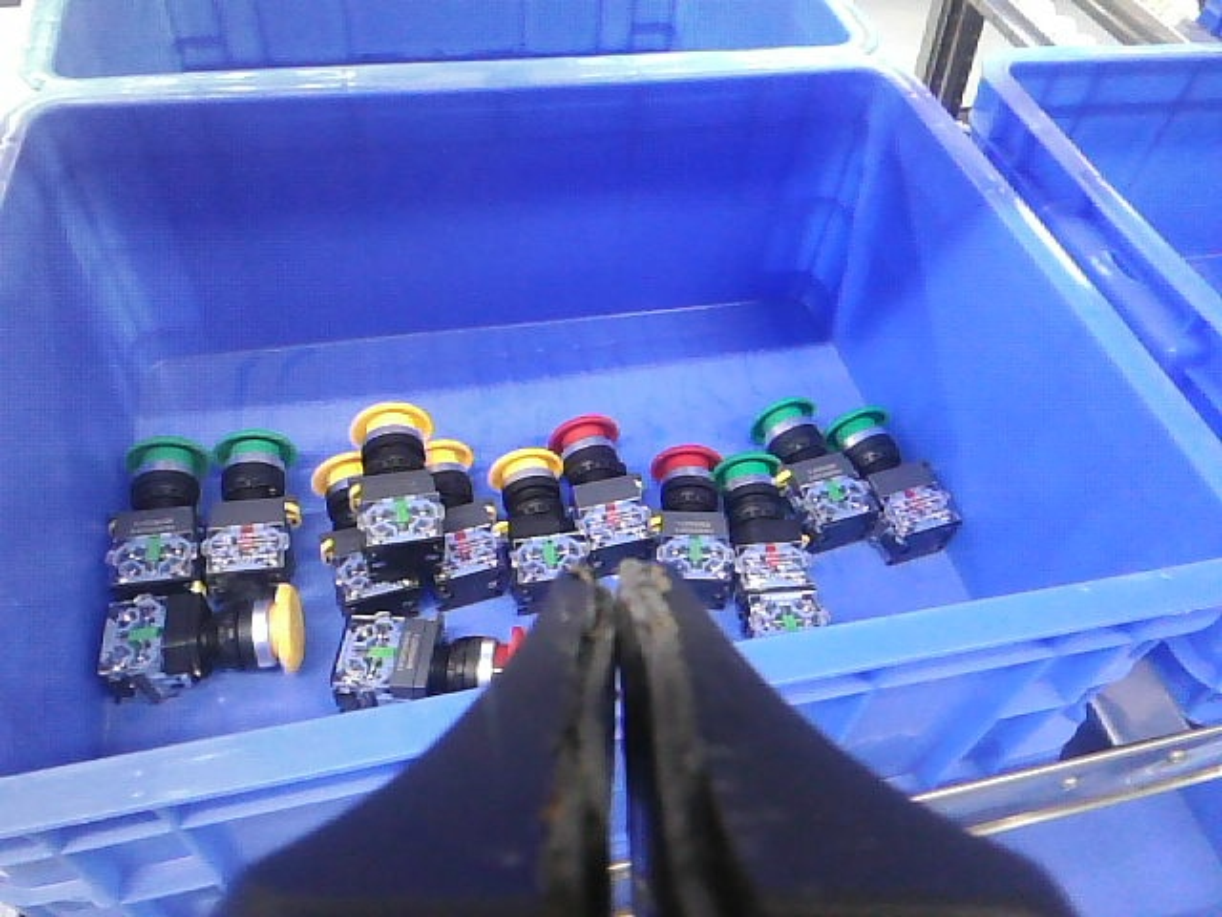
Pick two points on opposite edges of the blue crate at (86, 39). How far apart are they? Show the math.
Actual span ≈ 41.6 cm
Edges: (35, 39), (871, 39)
Span in pixels = 871 - 35 = 836 px
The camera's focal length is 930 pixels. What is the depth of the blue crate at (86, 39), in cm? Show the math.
Distance = focal length × actual span / span in pixels = 930 × 41.6 / 836 = 46.3 cm
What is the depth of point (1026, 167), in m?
0.473
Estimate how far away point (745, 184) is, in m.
0.523
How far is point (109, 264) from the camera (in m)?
0.459
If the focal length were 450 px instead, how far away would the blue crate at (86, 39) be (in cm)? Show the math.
Distance = focal length × actual span / span in pixels = 450 × 41.6 / 836 = 22.4 cm
